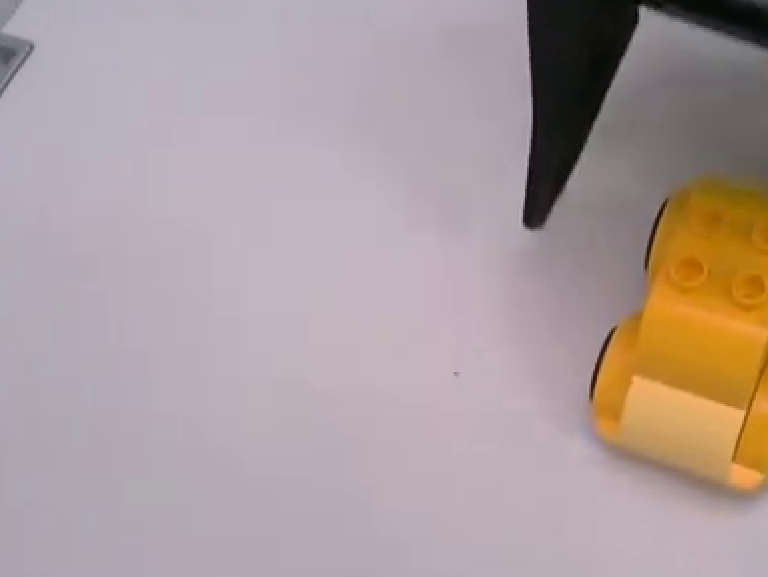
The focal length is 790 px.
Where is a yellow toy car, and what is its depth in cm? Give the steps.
Position in the image: (700, 380)
Opposite edges: (676, 466), (767, 191)
Size in pixels = √((767 − 676)² + (466 − 191)²) = 290 px
True size ≈ 7.9 cm
Distance from the camera = focal length × true size / size in pixels = 790 × 7.9 / 290 = 21.5 cm
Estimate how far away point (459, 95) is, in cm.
31.8
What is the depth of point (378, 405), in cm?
27.5
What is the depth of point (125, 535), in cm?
28.0
